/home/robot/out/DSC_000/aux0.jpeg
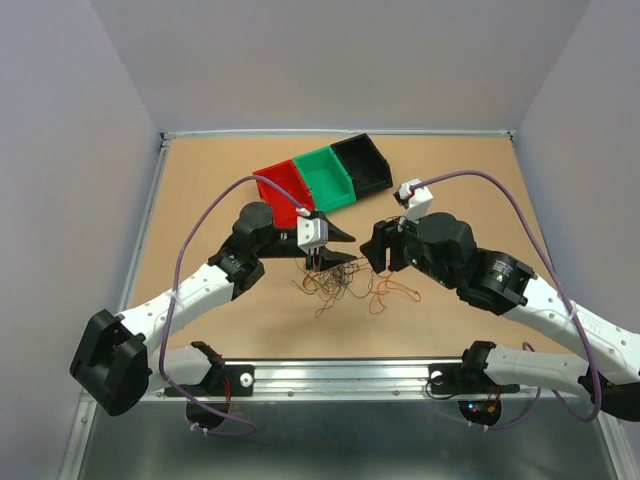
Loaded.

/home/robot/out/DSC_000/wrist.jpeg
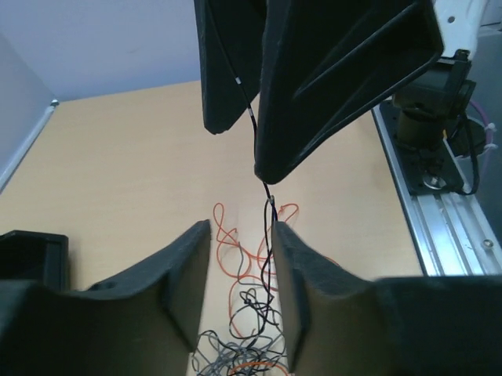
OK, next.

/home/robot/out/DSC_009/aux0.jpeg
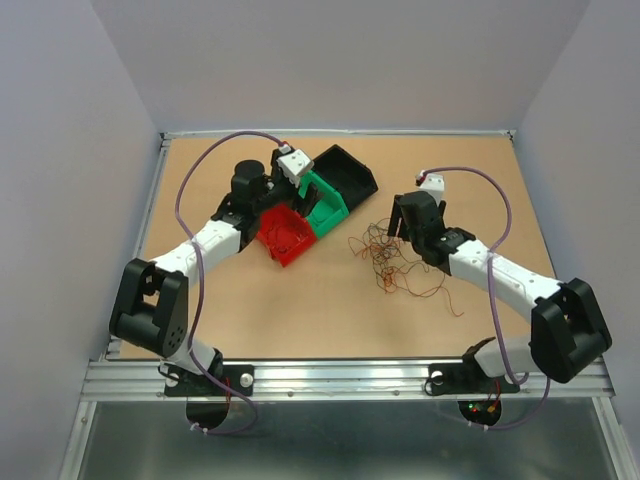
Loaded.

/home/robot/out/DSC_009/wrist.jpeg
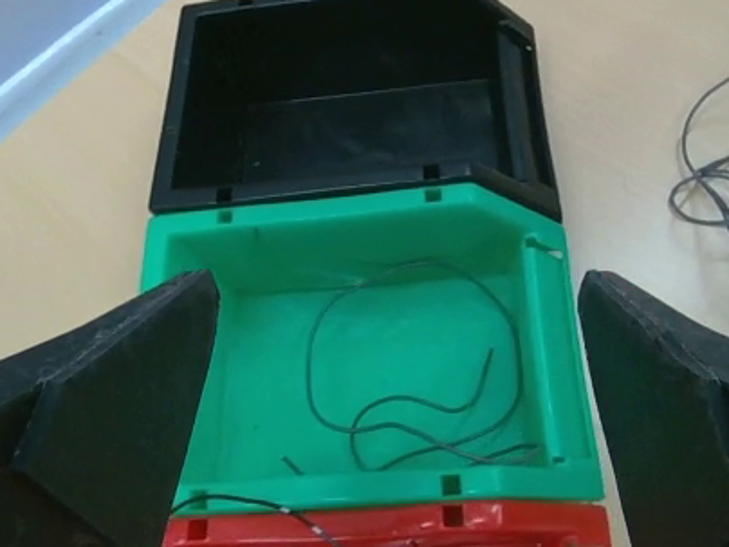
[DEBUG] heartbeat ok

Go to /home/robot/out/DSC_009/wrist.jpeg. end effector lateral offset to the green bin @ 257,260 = Left 70 mm
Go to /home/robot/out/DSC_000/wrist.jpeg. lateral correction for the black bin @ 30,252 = Left 315 mm
